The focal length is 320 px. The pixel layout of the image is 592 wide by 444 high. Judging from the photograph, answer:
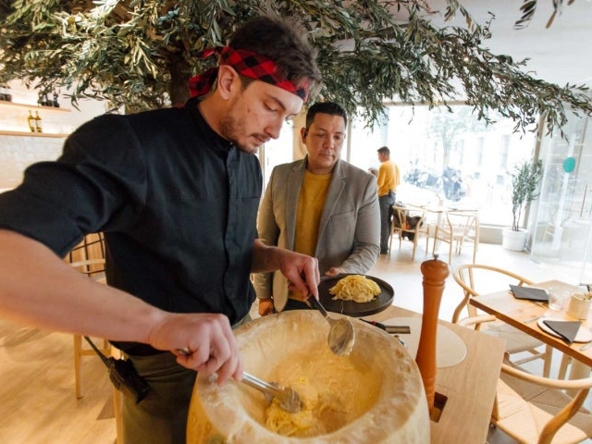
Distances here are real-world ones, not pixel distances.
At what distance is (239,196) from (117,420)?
1.18 metres

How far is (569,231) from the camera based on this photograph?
4.99m

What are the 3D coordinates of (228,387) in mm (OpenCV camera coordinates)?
(-134, 333, 662)

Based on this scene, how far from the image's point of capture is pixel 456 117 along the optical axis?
22.4ft

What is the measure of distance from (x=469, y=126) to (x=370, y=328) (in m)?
7.22

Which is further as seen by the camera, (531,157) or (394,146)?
(394,146)

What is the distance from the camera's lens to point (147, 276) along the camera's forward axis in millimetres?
907

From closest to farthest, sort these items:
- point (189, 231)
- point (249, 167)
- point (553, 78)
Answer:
1. point (189, 231)
2. point (249, 167)
3. point (553, 78)

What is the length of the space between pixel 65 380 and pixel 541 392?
126 inches

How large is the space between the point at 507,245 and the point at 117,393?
7001 mm

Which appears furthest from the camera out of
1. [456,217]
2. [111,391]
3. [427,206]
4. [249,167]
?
[456,217]

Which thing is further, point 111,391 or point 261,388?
point 111,391

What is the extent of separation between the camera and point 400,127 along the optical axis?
725 centimetres

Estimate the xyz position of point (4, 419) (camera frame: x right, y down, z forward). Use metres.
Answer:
(-1.85, 1.26, 2.15)

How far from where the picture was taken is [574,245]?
4.94m

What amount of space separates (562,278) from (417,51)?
522cm

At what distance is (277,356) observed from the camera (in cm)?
85

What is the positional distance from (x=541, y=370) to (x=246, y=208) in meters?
2.94

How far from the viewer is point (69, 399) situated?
232cm

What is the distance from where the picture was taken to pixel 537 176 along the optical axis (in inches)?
227

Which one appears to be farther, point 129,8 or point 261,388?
point 129,8

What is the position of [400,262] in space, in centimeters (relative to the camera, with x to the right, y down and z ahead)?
(177, 67, 537)

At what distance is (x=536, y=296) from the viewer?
7.02 ft
